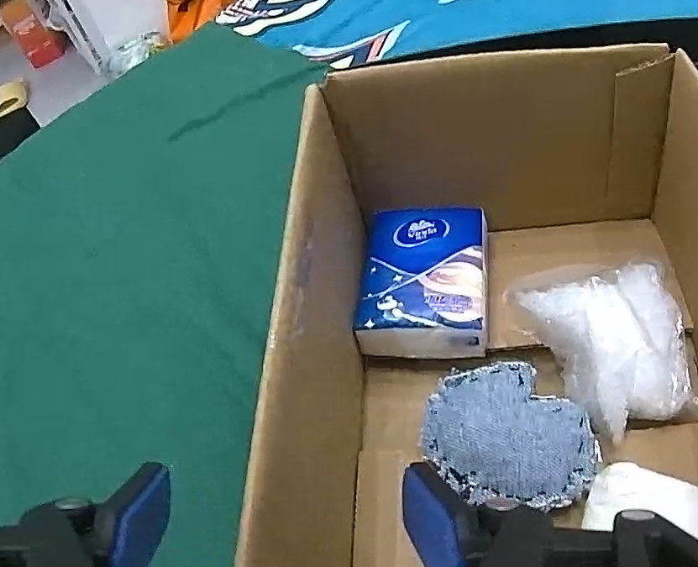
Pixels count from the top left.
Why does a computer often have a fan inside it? The fan moves air over hot parts such as the processor to keep them from overheating.
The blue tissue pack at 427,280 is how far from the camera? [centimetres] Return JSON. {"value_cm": 25.1}
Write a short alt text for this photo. Open cardboard box holding small household items
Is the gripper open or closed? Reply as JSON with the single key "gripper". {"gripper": "open"}
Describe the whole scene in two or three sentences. An open cardboard box sits beside a green cloth, with a patterned blue cloth behind it. Inside the box are a blue tissue pack, a piece of blue denim with frayed edges, a crumpled clear and white plastic bag, and another white item at the lower right. Dark gripper parts with blue pads show along the bottom of the photo.
